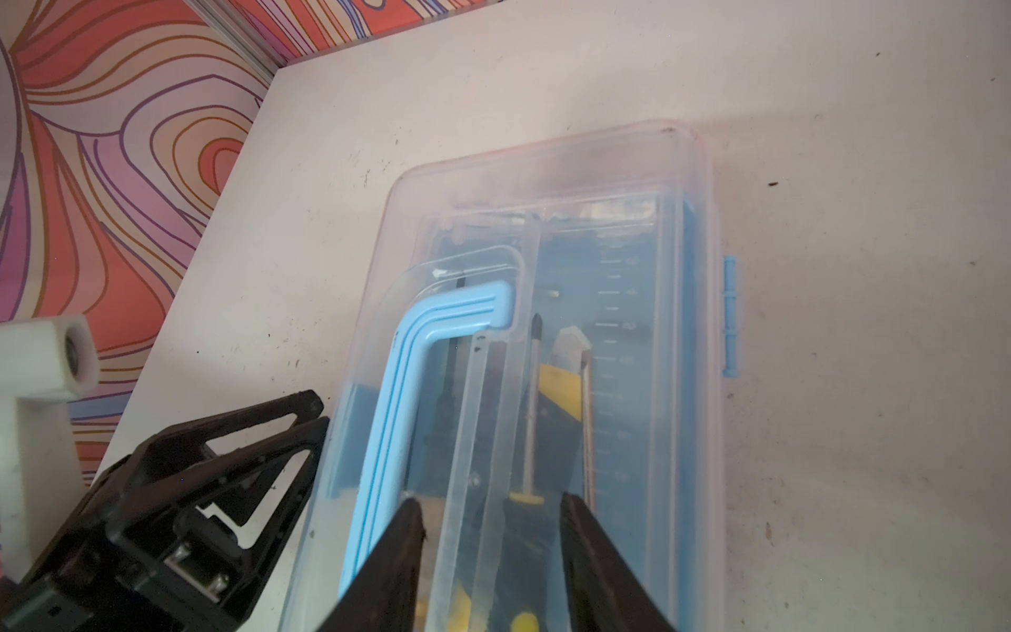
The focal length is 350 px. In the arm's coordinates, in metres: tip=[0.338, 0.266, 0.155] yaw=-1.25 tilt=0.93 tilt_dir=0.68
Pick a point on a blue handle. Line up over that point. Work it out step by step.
Blue handle: at (418, 325)
Going straight down, the gripper lands at: (581, 489)
Error right in the image ≈ -0.036 m
Error up in the image ≈ 0.063 m
Image right, in the arm's axes = (cos(yaw), sin(yaw)) = (cos(-1.25), sin(-1.25)) = (0.315, -0.949)
Image up, in the arm's axes = (-sin(yaw), cos(yaw)) = (0.949, 0.315)
Move = error right × image right + error up × image up = -0.036 × (0.315, -0.949) + 0.063 × (0.949, 0.315) = (0.048, 0.054) m
New position = tip + move = (0.338, 0.266) + (0.048, 0.054) = (0.386, 0.320) m
Distance to move = √(0.048² + 0.054²) = 0.072 m
Lined up to begin with (within 0.02 m)? 0.072 ≥ 0.02, so no
